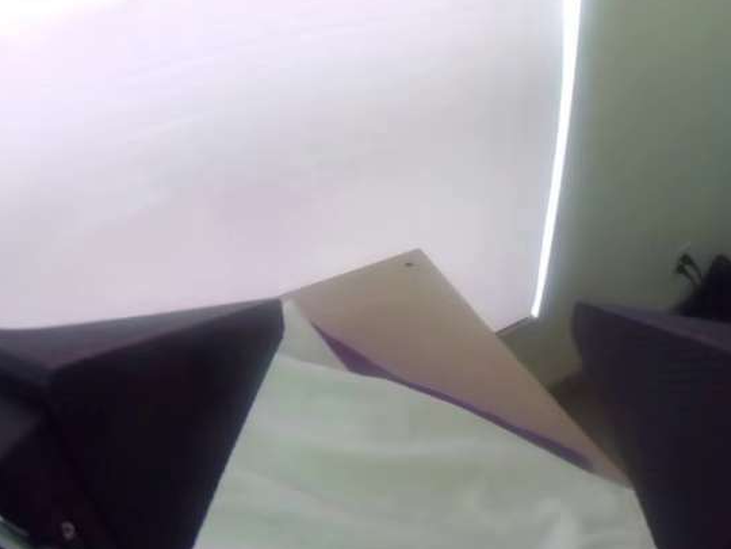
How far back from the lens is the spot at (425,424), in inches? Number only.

12.0

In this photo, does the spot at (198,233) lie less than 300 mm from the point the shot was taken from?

nope

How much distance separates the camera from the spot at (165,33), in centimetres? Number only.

36.5

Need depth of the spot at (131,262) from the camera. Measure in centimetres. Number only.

48.4

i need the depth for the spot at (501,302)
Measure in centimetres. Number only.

80.4

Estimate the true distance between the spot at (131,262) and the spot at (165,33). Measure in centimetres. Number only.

25.1

